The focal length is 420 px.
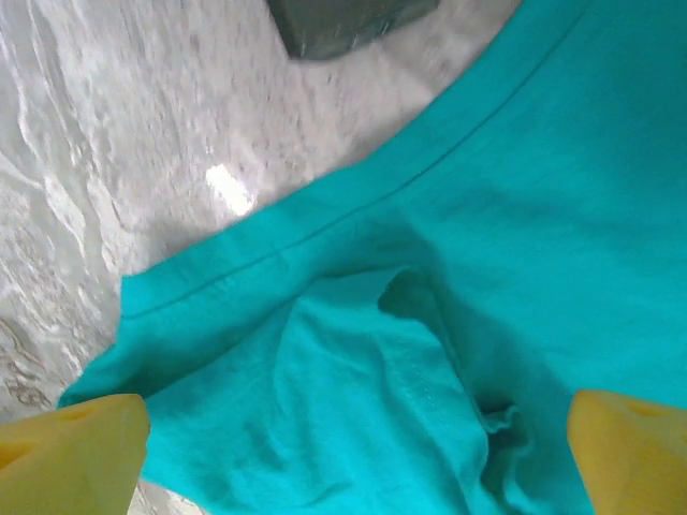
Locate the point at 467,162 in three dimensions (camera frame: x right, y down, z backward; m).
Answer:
(0.036, -0.029, -0.127)

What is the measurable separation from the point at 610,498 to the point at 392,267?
82 millimetres

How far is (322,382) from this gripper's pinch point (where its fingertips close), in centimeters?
6.0

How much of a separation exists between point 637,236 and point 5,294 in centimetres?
24.8

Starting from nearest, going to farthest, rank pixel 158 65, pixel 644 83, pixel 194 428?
1. pixel 644 83
2. pixel 158 65
3. pixel 194 428

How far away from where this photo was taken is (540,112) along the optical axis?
0.387 ft

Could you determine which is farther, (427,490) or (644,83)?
(427,490)

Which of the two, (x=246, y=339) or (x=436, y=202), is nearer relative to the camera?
(x=436, y=202)

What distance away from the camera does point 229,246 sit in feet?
0.497

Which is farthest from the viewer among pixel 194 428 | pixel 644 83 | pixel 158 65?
pixel 194 428

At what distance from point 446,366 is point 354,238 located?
52 mm

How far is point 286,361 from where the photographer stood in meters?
0.151

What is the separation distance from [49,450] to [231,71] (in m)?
0.109

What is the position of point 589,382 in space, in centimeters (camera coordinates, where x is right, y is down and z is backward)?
(8.5, 4.4, -14.7)

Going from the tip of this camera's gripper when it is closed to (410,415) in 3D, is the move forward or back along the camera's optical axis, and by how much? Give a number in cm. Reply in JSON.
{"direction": "forward", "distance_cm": 5.3}

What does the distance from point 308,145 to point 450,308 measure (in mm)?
73

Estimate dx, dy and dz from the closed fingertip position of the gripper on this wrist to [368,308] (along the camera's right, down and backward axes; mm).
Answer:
(5, -19, -39)

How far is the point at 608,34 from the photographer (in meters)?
0.108

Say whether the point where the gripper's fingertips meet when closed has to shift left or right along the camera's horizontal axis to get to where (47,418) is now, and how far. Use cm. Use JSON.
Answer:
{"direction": "left", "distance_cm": 5.7}

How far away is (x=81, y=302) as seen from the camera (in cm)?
17.9

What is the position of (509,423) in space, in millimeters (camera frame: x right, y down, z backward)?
(58, 60, -151)

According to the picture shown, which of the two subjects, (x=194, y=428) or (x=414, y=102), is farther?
(x=194, y=428)

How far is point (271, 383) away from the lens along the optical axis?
0.156m

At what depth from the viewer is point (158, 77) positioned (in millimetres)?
135

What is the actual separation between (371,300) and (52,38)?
13.5 cm

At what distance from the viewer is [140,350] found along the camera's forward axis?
0.533 ft

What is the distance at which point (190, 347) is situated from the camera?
0.533 feet
